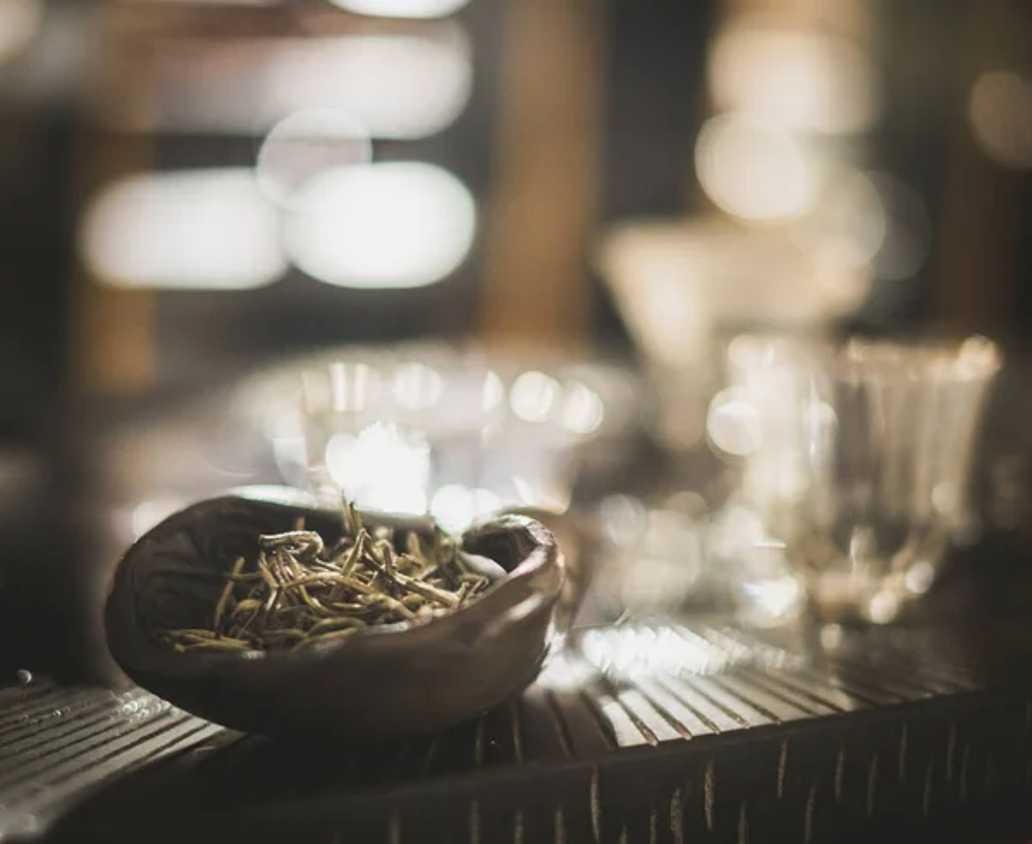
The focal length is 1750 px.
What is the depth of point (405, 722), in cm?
38.0
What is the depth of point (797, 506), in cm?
51.1
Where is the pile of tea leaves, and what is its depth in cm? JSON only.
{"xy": [332, 588], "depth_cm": 40.0}
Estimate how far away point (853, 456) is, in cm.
49.6
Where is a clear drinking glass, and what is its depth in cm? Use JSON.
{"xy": [859, 461], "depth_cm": 49.6}
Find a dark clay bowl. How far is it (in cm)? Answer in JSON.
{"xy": [346, 667], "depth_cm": 37.0}
